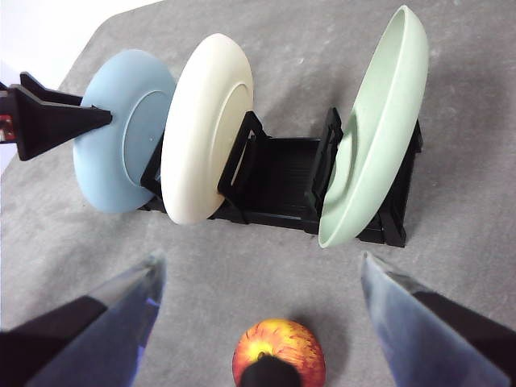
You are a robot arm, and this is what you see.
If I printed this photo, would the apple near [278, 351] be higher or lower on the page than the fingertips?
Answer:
Lower.
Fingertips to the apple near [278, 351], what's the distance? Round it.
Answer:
18 cm.
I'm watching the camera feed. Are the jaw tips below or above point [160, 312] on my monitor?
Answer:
Above.
